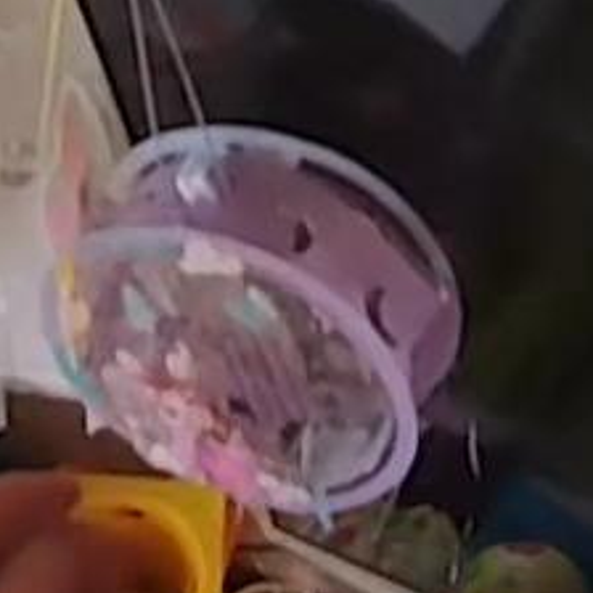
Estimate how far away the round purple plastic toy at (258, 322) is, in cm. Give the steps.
Opposite edges: (73, 241), (436, 390)
True size ≈ 17.5 cm
Size in the image = √((436 - 73)² + (390 - 241)²) = 392 px
Focal length ≈ 1570 px
Depth = focal length × true size / size in the image = 1570 × 17.5 / 392 = 70.1 cm
